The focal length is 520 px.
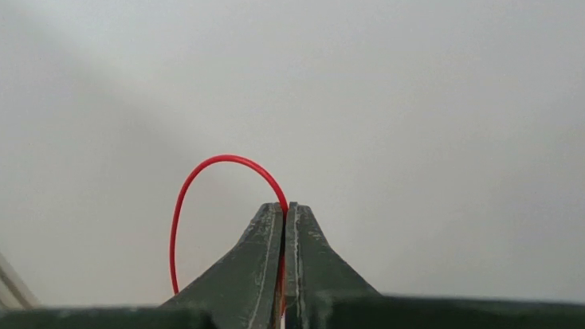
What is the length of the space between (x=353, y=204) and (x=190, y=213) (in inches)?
6.06

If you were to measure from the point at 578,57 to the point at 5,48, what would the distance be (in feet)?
1.391

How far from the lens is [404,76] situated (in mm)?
338

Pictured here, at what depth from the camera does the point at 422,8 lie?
0.310 meters

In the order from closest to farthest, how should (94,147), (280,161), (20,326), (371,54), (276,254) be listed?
(20,326), (276,254), (371,54), (280,161), (94,147)

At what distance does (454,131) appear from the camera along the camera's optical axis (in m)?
0.350

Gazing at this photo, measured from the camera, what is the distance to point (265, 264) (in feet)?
0.323

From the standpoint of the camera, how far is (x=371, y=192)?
1.306 ft

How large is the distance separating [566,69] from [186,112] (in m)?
0.266

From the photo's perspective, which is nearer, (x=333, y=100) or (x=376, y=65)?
(x=376, y=65)

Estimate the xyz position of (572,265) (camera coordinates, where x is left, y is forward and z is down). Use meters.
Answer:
(-0.208, 0.384, 0.075)

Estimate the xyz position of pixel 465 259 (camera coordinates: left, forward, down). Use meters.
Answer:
(-0.137, 0.411, 0.075)

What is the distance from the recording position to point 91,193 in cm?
49.4

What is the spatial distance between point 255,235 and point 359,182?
287 mm

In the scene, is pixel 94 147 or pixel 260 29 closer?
pixel 260 29

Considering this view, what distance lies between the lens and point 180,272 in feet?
1.722

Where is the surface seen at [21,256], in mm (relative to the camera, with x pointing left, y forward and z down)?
(319, 597, 109)

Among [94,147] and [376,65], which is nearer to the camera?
[376,65]

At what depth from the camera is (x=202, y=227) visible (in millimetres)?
476

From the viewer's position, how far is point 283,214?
0.447 ft

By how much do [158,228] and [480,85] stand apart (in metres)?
0.321

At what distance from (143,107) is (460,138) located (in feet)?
0.803

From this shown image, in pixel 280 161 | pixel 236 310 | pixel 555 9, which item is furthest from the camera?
pixel 280 161
